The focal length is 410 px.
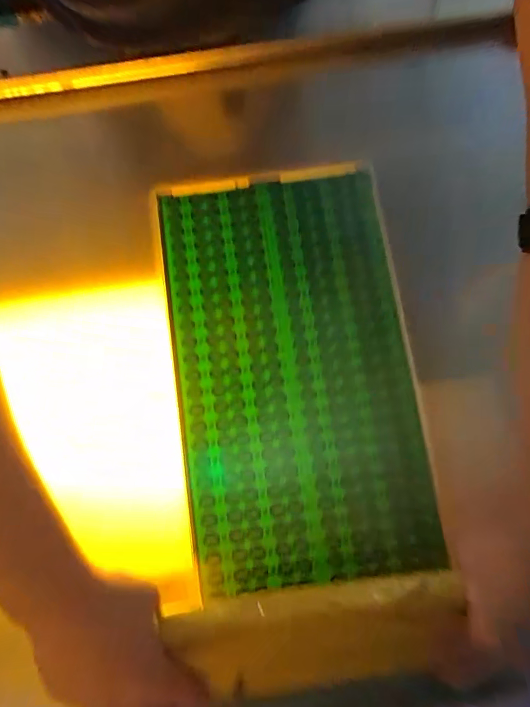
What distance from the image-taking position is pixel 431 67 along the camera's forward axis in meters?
0.565

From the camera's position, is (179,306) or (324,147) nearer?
(179,306)

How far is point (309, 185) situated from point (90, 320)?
43.7 cm

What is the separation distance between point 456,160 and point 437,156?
0.029 m

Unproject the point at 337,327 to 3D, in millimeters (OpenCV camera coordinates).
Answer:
(76, -28, 429)

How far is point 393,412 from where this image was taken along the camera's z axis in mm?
412

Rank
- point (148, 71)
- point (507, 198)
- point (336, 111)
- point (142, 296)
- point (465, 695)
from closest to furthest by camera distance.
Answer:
point (465, 695) < point (148, 71) < point (507, 198) < point (336, 111) < point (142, 296)

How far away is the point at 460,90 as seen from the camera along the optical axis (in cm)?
55.4

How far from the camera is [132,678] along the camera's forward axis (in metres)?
0.301

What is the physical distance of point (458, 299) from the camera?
0.580 metres

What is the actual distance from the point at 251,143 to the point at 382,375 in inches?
17.96

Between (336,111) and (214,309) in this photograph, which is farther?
(336,111)

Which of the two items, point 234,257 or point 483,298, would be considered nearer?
point 234,257

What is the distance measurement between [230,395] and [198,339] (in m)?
0.068

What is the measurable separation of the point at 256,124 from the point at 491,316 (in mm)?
453

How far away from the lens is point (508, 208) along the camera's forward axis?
0.529 meters

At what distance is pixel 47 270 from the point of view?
579mm

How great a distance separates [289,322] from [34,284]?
15.04 inches

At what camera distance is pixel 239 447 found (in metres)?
0.407

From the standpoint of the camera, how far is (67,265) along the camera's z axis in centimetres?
60.0

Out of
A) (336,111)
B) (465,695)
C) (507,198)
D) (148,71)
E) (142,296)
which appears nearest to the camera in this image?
(465,695)

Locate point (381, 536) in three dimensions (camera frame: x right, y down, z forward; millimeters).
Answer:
(110, 173, 397)

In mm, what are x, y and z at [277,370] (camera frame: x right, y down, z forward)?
(13, 17, 419)
